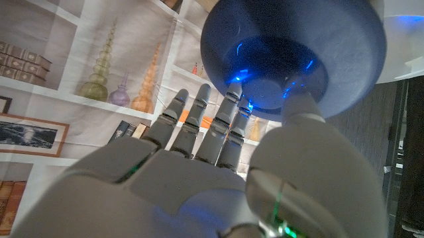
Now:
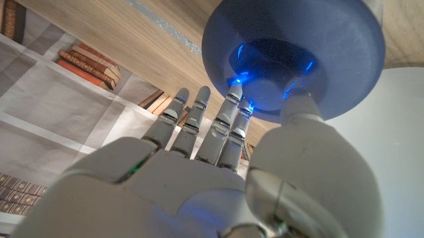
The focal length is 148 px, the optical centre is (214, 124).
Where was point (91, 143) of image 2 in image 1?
[68, 7]
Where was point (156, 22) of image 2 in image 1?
out of view
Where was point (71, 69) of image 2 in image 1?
out of view
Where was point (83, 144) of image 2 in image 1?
[57, 6]
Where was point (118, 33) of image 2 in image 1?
out of view
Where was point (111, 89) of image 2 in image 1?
out of view
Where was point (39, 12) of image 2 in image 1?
out of view
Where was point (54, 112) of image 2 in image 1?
out of view
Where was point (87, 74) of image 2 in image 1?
out of view
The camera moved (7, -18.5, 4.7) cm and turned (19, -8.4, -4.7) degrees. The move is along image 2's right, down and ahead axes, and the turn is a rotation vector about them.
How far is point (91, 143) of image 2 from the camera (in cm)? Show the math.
Match in image 1: (68, 7)
Lens distortion: small, but non-square pixels can throw off triangulation
Estimated depth ≈ 39.5 cm
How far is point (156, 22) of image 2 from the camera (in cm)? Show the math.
Match in image 1: out of view, so can't triangulate
Estimated depth ≈ 26.5 cm
